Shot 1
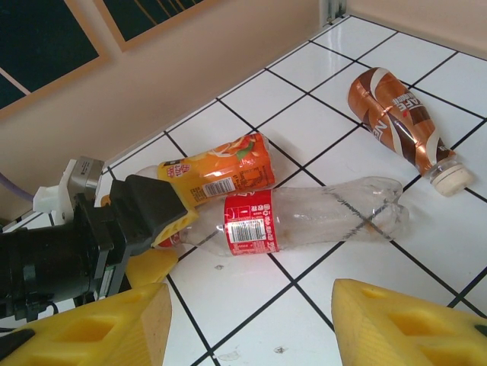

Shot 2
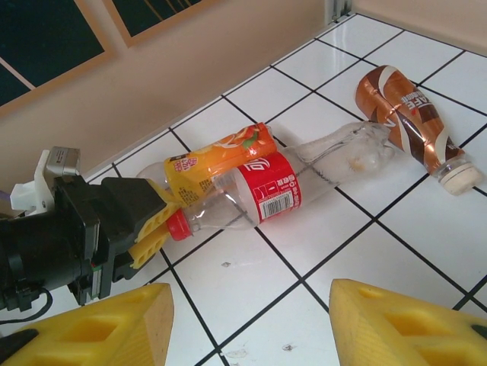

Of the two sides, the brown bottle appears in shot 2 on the right.
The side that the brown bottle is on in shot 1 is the right.
